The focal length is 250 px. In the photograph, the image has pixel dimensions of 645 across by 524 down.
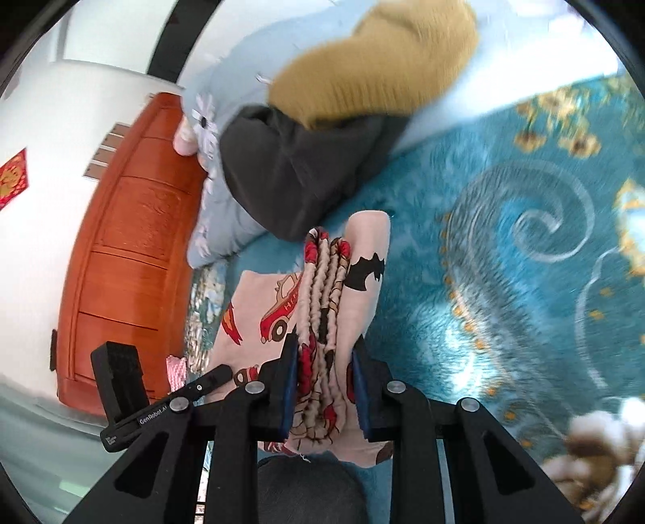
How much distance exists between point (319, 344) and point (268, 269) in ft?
1.140

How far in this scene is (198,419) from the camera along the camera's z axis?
65 mm

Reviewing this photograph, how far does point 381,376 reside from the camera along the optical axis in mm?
88

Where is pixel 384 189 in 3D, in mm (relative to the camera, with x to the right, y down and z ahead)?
(71, -97, 262)

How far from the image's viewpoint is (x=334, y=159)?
0.235m

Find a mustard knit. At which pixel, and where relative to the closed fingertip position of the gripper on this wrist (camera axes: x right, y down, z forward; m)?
(375, 68), offset (0.055, -0.251, 0.056)

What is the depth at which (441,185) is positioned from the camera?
0.205 metres

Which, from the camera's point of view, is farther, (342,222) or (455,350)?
(342,222)

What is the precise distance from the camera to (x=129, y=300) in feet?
2.667

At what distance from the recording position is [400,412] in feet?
0.222

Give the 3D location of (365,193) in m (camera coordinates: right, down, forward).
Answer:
(0.053, -0.099, 0.285)

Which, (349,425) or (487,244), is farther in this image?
(487,244)

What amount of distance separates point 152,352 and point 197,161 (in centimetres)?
93.2

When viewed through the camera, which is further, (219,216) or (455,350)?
(219,216)

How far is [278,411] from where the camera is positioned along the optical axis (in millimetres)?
72

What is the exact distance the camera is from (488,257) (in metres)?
0.160

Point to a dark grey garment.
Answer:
[290, 177]

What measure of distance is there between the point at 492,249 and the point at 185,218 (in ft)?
3.789

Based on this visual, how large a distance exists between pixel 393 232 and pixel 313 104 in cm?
16.0
